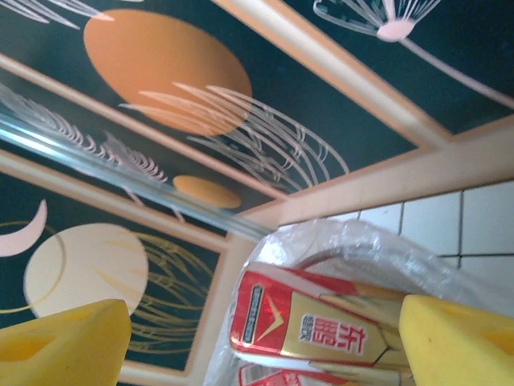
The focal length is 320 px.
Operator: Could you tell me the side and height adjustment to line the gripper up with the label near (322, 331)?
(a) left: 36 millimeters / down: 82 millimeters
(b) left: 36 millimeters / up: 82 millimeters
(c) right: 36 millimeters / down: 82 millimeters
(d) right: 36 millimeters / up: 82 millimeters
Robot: c
